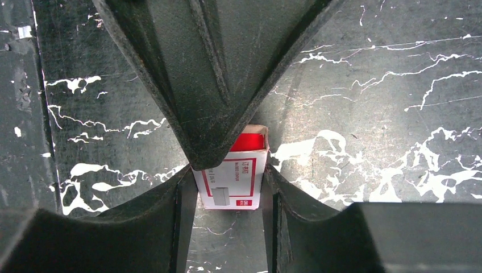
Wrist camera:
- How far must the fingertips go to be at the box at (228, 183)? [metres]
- Approximately 0.015 m.
